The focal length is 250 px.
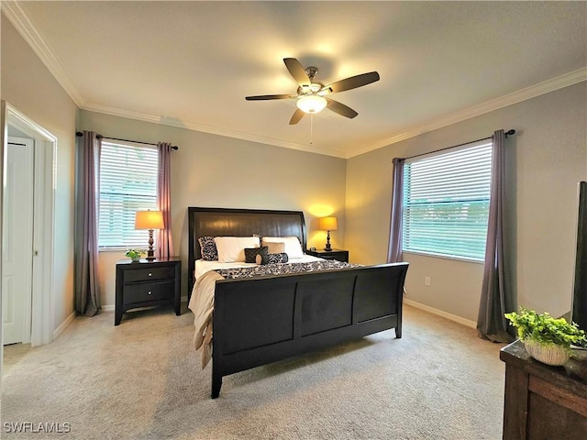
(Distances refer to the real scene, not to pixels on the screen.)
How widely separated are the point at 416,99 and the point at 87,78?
3.77m

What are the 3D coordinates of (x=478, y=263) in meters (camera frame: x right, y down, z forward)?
(2.38, 0.56, 3.25)

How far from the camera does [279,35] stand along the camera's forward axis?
2.04 meters

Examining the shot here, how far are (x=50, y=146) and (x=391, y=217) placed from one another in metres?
4.53

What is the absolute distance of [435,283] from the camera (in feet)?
12.3

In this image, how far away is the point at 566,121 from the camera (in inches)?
101

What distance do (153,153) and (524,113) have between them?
4848 mm

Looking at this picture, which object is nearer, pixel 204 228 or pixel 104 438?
pixel 104 438

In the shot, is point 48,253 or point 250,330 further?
point 48,253

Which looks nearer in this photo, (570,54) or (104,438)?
(104,438)

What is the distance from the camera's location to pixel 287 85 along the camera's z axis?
2811mm

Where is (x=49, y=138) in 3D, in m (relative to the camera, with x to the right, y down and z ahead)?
(-2.44, -0.81, 2.52)

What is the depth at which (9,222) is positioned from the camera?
2514 mm

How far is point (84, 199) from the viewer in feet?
10.8

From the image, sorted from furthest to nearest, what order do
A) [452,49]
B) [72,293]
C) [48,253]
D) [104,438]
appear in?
[72,293] > [48,253] > [452,49] > [104,438]

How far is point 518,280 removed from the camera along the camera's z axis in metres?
2.88

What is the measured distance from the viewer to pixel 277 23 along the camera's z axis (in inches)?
75.9

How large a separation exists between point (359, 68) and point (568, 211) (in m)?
2.55

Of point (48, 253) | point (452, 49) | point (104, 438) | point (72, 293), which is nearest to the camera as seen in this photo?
point (104, 438)

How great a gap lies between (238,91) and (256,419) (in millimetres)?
3142

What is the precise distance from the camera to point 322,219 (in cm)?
499

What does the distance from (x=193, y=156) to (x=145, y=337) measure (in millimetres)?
2652

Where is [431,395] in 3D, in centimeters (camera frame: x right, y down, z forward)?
(108, 137, 197)
